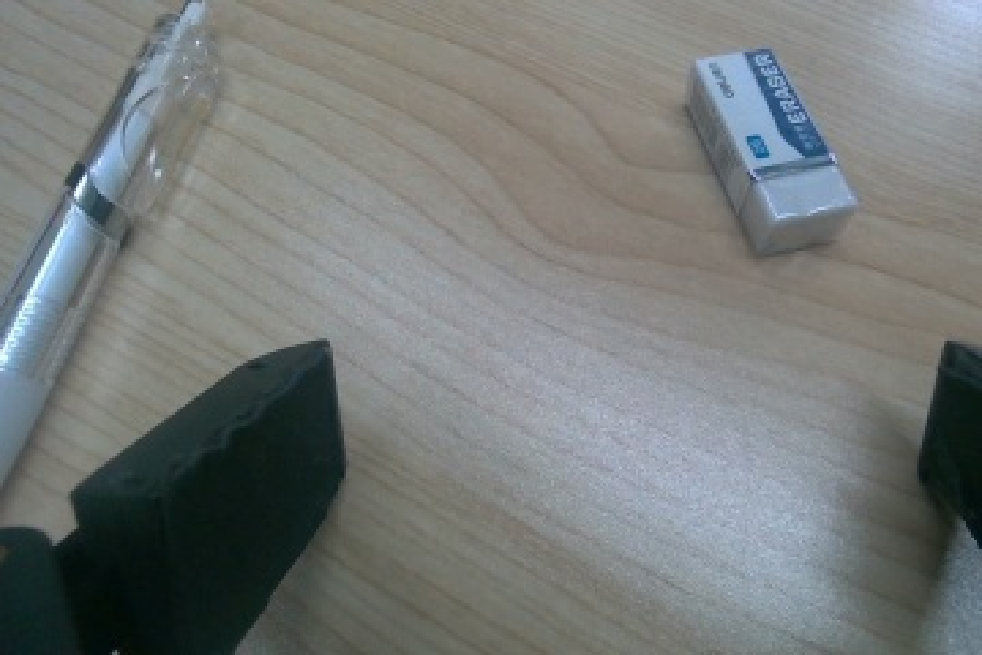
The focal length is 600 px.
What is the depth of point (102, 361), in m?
0.105
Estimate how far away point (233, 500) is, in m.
0.061
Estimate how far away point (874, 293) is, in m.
0.111
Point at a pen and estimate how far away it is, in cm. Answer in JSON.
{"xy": [162, 102], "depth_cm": 12.4}
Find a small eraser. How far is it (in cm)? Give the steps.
Location: (773, 156)
Edges: (718, 174), (814, 123)
Apparent size = sqrt((814 - 718)^2 + (174 - 123)^2) = 109 px
Actual size: about 2.0 cm
Distance from the camera = focal length * actual size / apparent size = 600 * 2.0 / 109 = 11.0 cm
